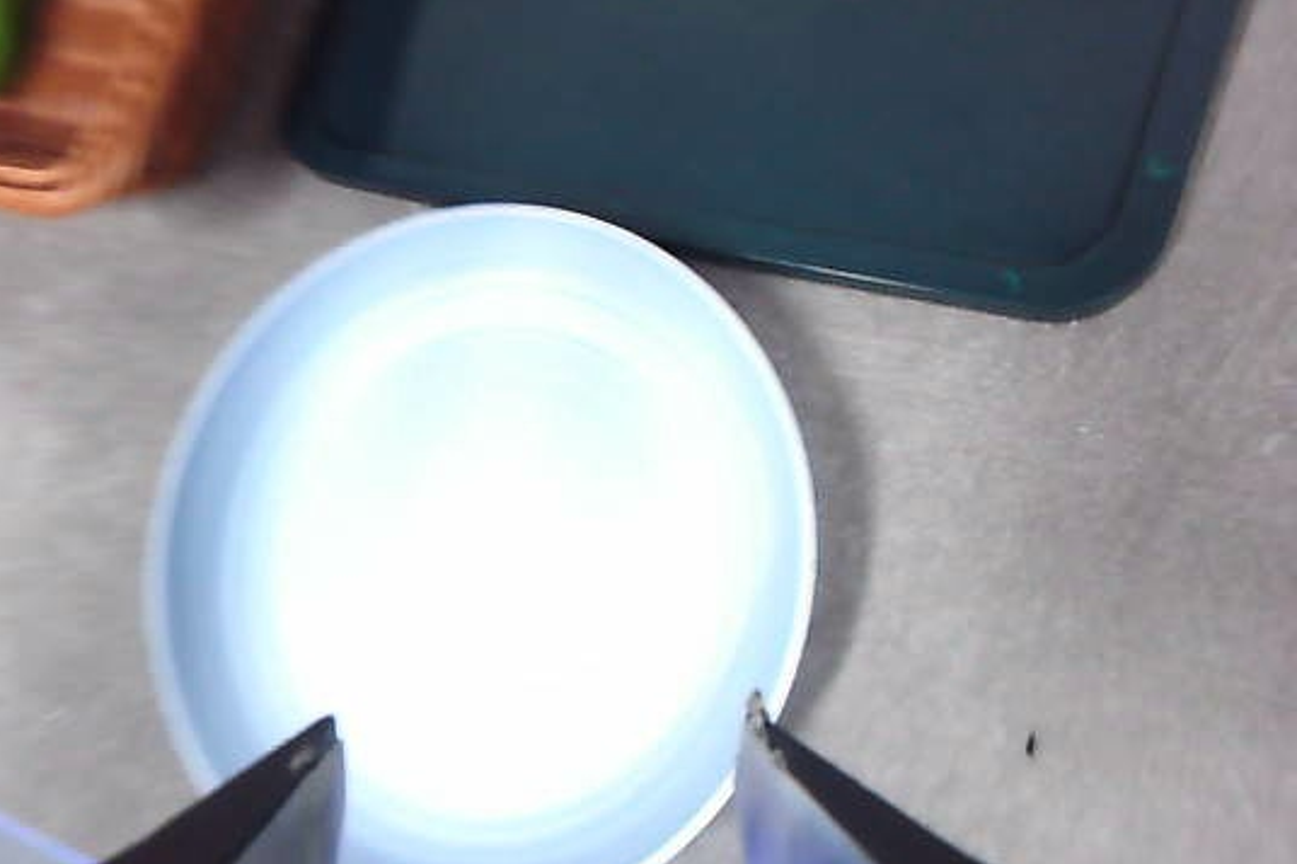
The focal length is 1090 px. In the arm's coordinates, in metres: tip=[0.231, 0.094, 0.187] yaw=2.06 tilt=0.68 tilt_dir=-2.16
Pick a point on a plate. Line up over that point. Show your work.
Plate: at (475, 562)
Going straight down, the gripper lands at: (777, 786)
Gap right in the picture: about -0.085 m
Gap up in the picture: about 0.063 m
Picture right, in the arm's axes = (cos(yaw), sin(yaw)) = (cos(2.06), sin(2.06)) = (-0.470, 0.883)
Picture up, in the arm's axes = (-sin(yaw), cos(yaw)) = (-0.883, -0.470)
Move = gap right * picture right + gap up * picture up = -0.085 * (-0.470, 0.883) + 0.063 * (-0.883, -0.470) = (-0.016, -0.105) m
Target = tip + move = (0.231, 0.094) + (-0.016, -0.105) = (0.215, -0.011) m
Distance to move = sqrt((-0.016)^2 + (-0.105)^2) = 0.106 m
Lined up to begin with (within 0.02 m)? 0.106 >= 0.02, so no
